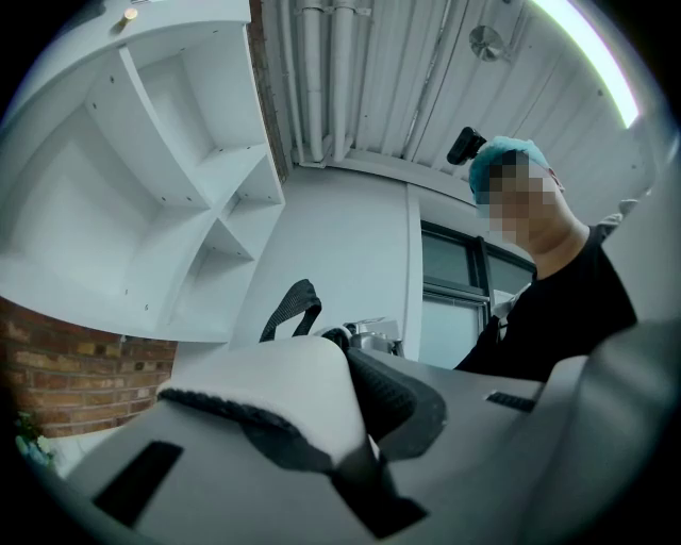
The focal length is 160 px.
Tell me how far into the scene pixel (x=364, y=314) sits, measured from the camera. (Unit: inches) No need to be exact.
34
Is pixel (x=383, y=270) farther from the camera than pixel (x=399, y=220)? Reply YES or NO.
NO
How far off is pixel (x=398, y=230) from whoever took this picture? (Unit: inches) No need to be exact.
43
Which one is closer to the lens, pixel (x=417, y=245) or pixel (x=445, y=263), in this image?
pixel (x=417, y=245)
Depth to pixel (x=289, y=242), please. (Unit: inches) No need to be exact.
39
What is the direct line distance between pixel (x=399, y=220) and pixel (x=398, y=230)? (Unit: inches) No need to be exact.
4
